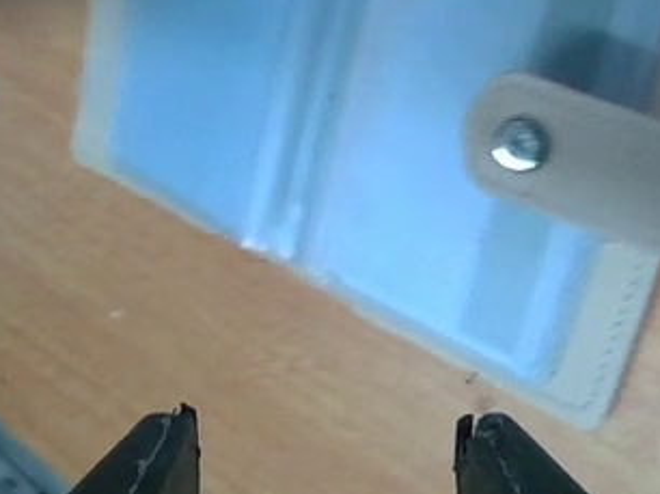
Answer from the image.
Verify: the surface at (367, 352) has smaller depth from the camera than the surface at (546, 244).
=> no
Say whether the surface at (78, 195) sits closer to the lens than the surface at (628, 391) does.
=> no
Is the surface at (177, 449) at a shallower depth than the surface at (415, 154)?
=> yes
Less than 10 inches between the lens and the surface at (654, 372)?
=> yes
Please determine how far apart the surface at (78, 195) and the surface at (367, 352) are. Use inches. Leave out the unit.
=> 4.1
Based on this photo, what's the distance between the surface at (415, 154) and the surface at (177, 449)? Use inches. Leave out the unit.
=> 3.9
